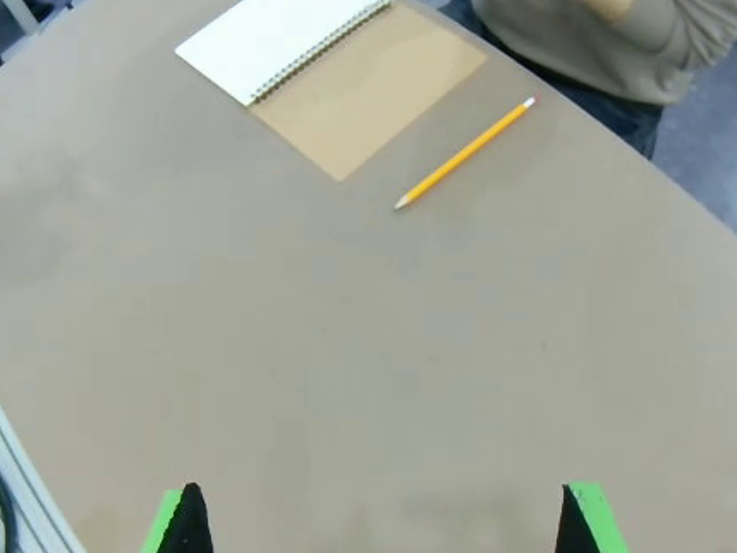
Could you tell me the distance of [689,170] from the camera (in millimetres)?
1526

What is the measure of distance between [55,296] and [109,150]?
16.5 cm

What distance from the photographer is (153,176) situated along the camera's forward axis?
1.930ft

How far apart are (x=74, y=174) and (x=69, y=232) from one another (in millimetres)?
72

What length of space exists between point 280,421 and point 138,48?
0.477 m

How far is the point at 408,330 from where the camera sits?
0.492m

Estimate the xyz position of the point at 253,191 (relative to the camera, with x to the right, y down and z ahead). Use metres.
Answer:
(-0.105, -0.078, 0.564)

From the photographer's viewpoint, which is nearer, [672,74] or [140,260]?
[140,260]

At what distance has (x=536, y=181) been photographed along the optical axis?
53.7 cm

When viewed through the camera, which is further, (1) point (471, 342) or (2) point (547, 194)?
(2) point (547, 194)

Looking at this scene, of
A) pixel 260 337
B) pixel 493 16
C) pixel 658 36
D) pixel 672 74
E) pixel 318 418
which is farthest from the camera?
pixel 493 16

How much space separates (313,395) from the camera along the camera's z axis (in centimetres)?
47.9

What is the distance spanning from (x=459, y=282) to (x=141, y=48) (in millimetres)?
468

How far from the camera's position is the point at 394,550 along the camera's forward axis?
0.423m

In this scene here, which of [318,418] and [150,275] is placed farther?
[150,275]

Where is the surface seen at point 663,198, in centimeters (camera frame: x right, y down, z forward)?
(26.4, -7.4, 51.7)

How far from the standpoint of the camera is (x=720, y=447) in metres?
0.422

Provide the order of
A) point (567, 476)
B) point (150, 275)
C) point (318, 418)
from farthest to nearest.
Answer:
point (150, 275)
point (318, 418)
point (567, 476)

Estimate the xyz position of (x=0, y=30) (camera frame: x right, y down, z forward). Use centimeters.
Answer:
(-154.1, -105.9, 217.1)

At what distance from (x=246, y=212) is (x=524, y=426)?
0.303 meters

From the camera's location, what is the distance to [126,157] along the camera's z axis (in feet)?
1.981

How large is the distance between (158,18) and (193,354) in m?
0.439

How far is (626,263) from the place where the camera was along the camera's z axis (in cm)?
49.5
